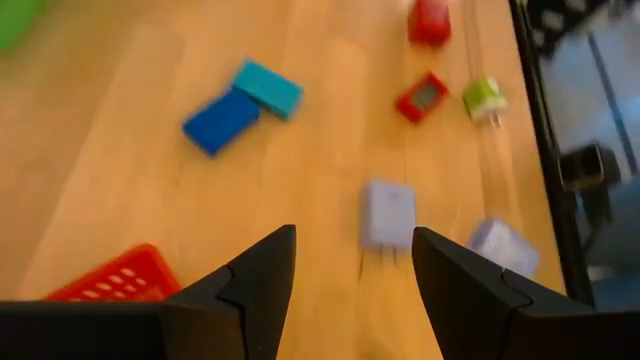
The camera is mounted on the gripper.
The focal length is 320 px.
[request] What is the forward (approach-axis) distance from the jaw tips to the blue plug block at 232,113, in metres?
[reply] 0.188 m
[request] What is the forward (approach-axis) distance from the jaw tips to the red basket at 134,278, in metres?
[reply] 0.077 m
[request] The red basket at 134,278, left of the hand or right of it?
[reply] left
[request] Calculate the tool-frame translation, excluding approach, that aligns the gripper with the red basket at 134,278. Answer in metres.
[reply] left 0.132 m, down 0.073 m
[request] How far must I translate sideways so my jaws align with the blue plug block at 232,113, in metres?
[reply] left 0.089 m
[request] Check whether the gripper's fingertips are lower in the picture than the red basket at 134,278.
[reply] no
